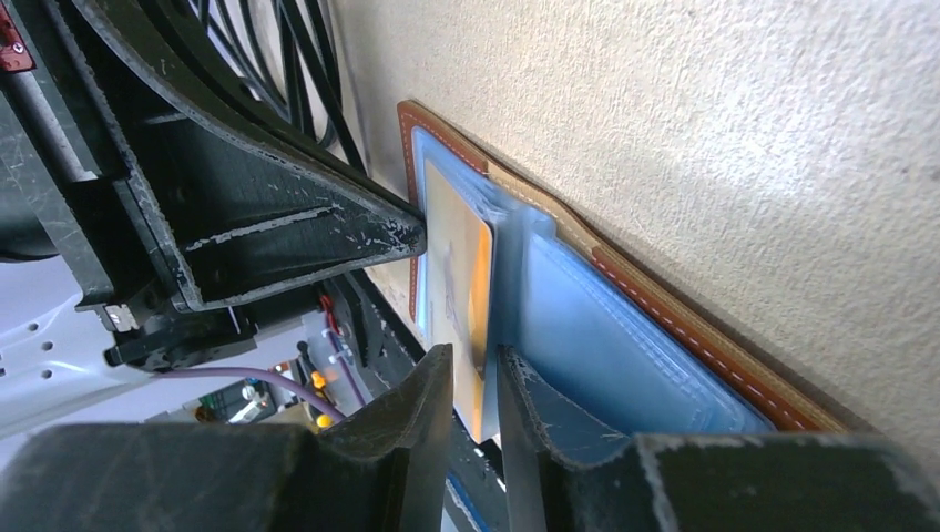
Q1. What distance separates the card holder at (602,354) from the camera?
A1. Maybe 0.108m.

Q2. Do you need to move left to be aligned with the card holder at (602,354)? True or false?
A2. false

